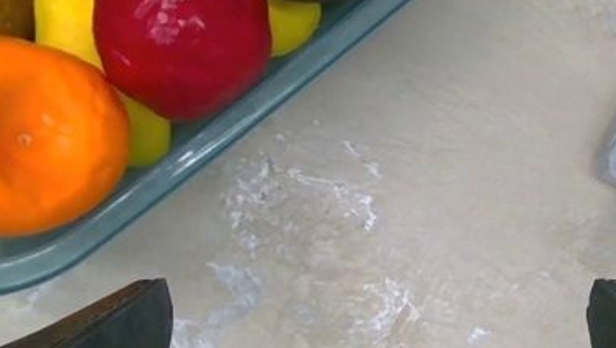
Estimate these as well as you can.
i need the depth for point (56, 5)
A. 33.2 cm
B. 70.6 cm
C. 149.8 cm
D. 15.7 cm
A
Under 20 cm from the camera, point (343, 234)?
A. Yes
B. No
B
If I'm looking through this camera, how far away is point (72, 113)?
A. 8.1 cm
B. 15.2 cm
C. 4.3 cm
D. 28.4 cm
D
